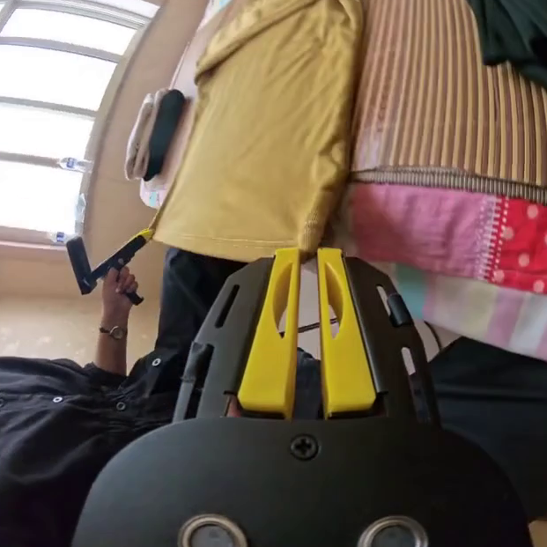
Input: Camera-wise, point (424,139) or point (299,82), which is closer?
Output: point (424,139)
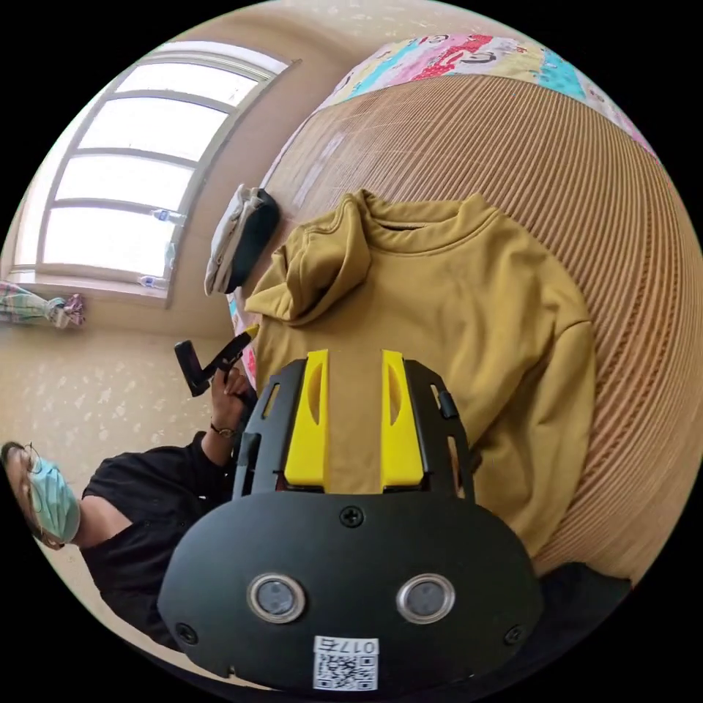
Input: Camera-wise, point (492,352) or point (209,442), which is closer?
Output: point (492,352)
